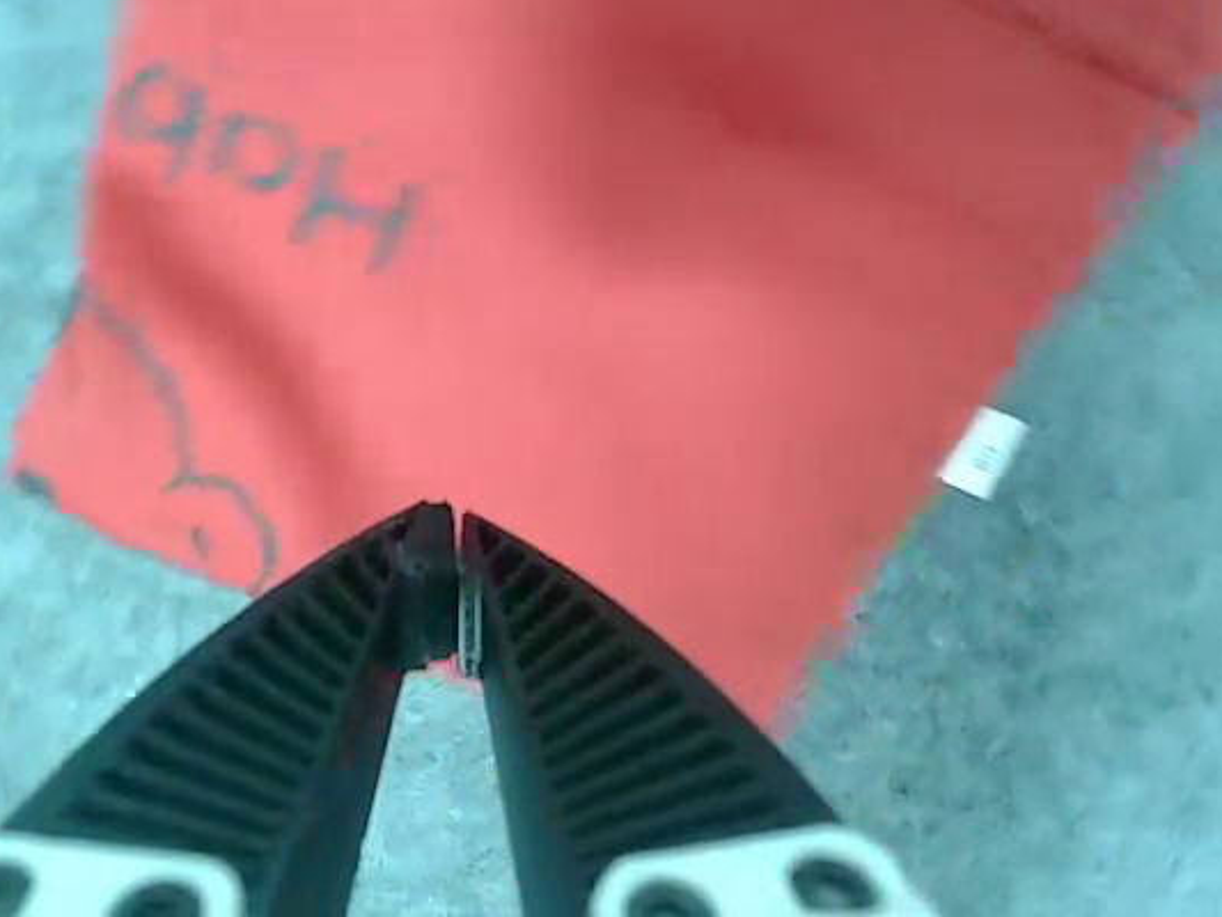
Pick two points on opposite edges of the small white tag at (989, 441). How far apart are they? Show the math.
Physical span ~ 1.7 cm
Endpoints: (962, 491), (1006, 413)
Span in the image = sqrt((1006 - 962)**2 + (491 - 413)**2) = 90 px
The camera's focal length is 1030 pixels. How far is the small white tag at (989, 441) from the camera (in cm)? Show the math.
Distance = focal length * physical span / span in the image = 1030 * 1.7 / 90 = 19.5 cm
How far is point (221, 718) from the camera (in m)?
0.093
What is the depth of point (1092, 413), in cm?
19.1
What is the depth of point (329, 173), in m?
0.181
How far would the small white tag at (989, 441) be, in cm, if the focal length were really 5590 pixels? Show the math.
Distance = focal length * physical span / span in the image = 5590 * 1.7 / 90 = 105.6 cm
